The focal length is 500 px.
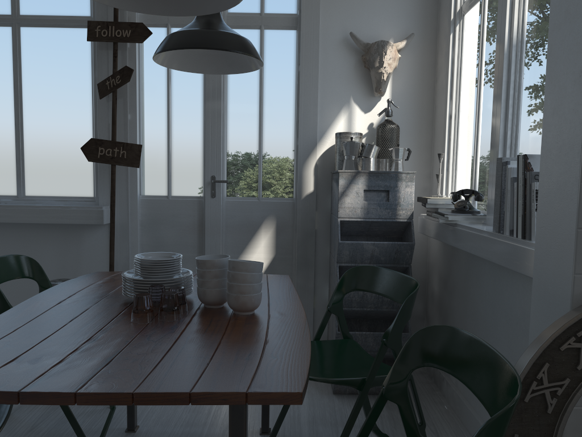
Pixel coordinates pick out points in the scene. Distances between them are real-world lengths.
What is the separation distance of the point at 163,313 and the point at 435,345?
1671cm

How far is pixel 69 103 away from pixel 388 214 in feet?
8.58

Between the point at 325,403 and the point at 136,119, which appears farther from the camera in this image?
the point at 136,119

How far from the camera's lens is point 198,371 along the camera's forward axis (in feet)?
4.50

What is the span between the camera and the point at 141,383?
1283mm

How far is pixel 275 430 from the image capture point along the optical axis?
2757mm

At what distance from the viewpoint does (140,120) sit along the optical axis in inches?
156

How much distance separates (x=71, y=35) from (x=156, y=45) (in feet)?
2.16

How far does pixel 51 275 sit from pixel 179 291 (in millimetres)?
5097

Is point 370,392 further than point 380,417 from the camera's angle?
Yes

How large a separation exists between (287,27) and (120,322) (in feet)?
9.34

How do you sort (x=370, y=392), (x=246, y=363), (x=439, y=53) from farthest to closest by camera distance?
(x=439, y=53) → (x=370, y=392) → (x=246, y=363)

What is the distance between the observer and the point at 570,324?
1570 millimetres

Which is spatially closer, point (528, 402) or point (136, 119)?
point (528, 402)

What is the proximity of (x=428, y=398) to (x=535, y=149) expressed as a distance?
184 centimetres

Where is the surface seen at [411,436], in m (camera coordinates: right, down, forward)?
(0.41, 0.71, 1.72)

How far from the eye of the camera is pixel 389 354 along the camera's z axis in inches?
134

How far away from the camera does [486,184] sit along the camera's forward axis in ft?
9.83

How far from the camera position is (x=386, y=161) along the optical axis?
359 centimetres

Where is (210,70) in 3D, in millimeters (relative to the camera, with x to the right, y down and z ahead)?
(-529, -1029, 3312)

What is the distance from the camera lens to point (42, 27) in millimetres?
3899

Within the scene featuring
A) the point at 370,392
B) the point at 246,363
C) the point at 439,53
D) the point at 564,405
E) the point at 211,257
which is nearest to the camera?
the point at 246,363

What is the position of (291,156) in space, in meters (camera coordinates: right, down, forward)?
(0.00, -0.56, 3.99)
